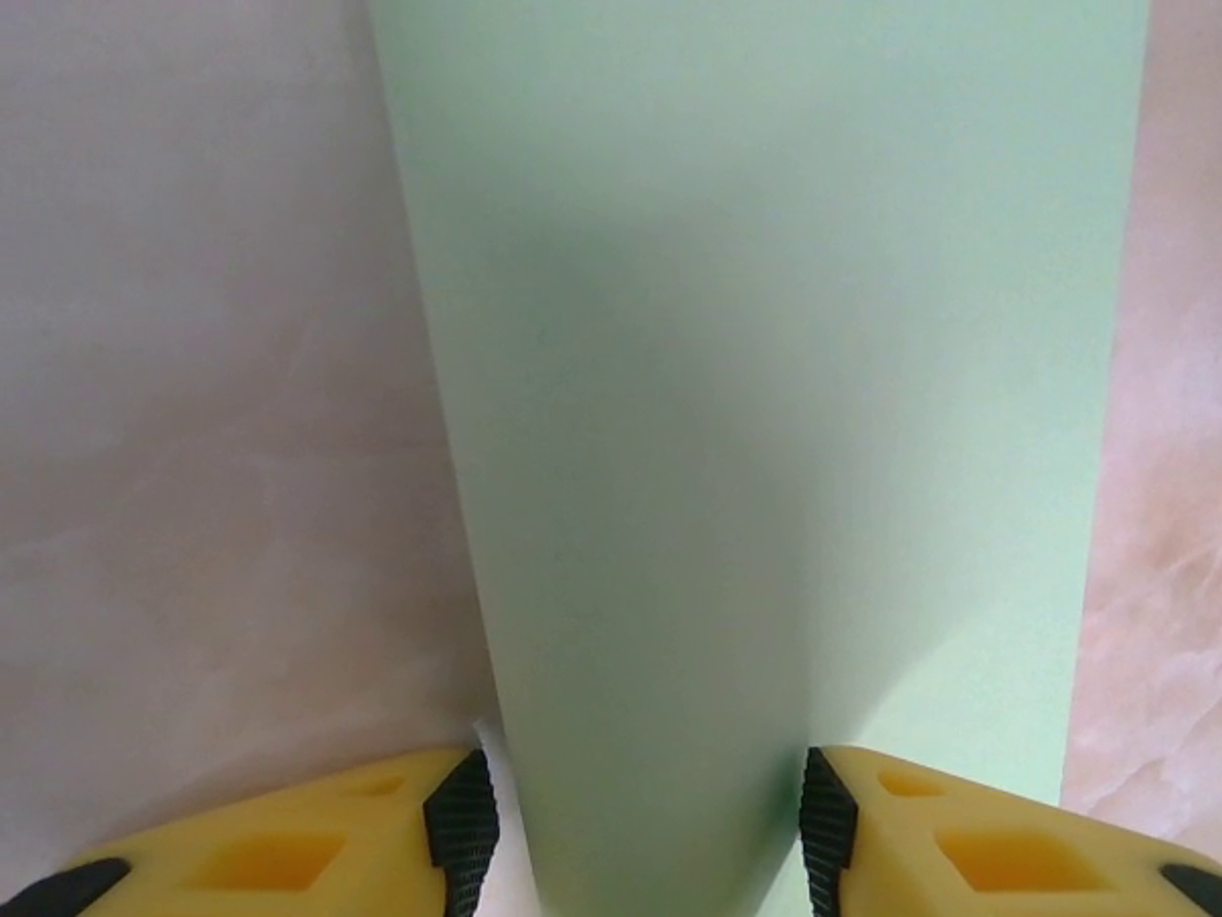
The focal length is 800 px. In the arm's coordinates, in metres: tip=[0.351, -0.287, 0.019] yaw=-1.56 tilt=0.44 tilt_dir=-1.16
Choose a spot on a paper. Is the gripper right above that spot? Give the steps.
Paper: at (767, 401)
Spot straight below the gripper: (628, 763)
Error right in the image ≈ 0.017 m
Error up in the image ≈ 0.044 m
Image right, in the arm's axes = (cos(yaw), sin(yaw)) = (cos(-1.56), sin(-1.56)) = (0.011, -1.000)
Image up, in the arm's axes = (-sin(yaw), cos(yaw)) = (1.000, 0.011)
Move = error right · image right + error up · image up = 0.017 · (0.011, -1.000) + 0.044 · (1.000, 0.011) = (0.044, -0.017) m
Goal = tip + move = (0.351, -0.287) + (0.044, -0.017) = (0.395, -0.304) m
Distance to move = √(0.044² + (-0.017)²) = 0.047 m
Lined up (within 0.02 m)? 0.047 ≥ 0.02, so no
